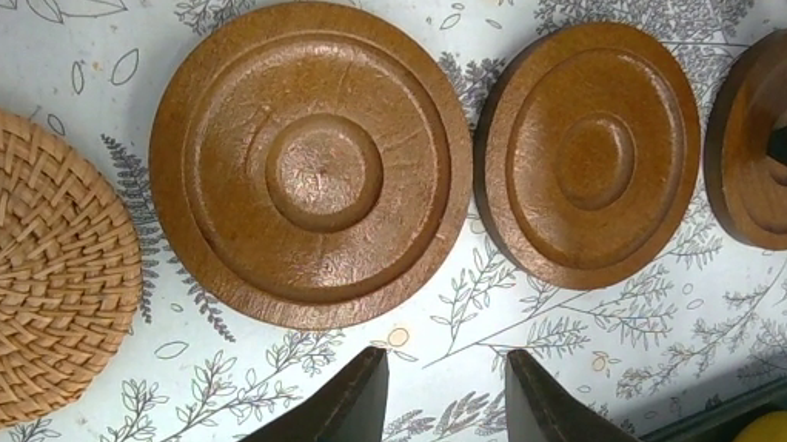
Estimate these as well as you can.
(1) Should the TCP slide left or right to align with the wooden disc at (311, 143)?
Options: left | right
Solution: left
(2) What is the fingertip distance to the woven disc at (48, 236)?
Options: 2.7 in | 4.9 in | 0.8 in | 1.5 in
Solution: 4.9 in
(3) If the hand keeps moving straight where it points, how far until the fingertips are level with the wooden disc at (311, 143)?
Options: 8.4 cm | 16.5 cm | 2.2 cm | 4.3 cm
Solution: 8.4 cm
